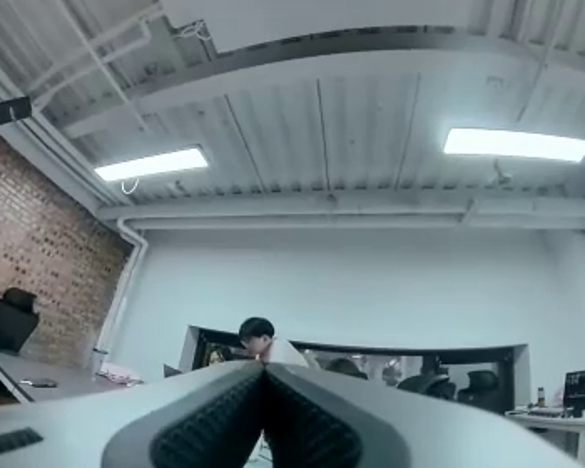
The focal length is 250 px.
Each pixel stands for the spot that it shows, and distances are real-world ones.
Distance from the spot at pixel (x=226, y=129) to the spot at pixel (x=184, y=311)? I get 1.96 m.
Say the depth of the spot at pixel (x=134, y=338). It's roughly 2.47 m from the lens.
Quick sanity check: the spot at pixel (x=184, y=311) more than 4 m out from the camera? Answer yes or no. No
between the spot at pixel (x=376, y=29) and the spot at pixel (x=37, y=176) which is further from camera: My answer is the spot at pixel (x=37, y=176).
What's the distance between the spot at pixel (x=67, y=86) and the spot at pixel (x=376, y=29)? 2.51 m or so.
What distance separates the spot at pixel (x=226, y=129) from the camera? 2.06 m from the camera.
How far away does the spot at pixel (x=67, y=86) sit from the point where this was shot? That's 1.53 m.
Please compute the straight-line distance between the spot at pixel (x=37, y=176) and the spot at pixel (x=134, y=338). I get 2.08 m.
